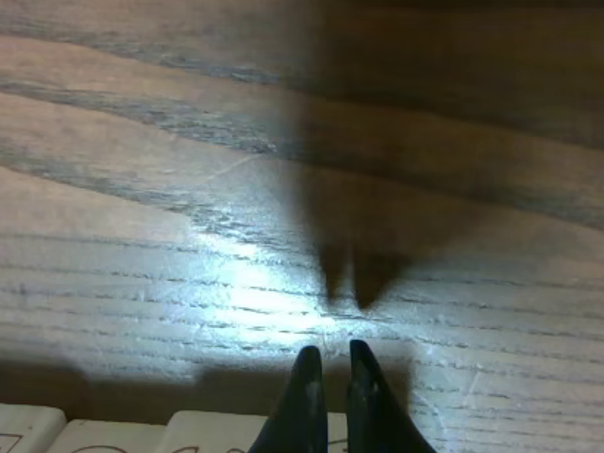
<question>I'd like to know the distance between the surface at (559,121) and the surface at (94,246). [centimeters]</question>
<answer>10.2cm.</answer>
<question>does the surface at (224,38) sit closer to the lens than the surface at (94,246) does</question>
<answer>Yes.</answer>
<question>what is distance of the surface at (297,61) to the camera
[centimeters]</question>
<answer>8.9cm.</answer>
